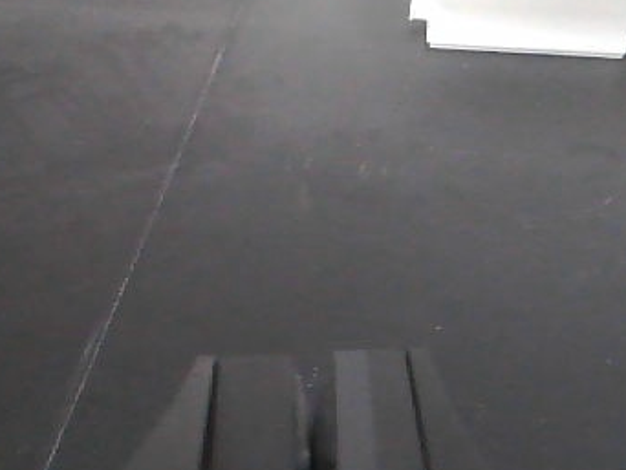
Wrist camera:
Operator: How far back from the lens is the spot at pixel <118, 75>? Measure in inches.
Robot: 21.1 inches
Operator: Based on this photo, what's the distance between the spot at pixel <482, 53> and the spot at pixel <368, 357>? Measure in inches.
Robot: 19.7 inches
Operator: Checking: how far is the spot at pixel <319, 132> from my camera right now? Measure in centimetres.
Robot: 48.7 centimetres
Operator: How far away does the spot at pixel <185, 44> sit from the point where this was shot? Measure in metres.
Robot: 0.580 metres
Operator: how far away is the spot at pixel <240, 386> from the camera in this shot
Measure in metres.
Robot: 0.104 metres
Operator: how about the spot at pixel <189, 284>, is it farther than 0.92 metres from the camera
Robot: no
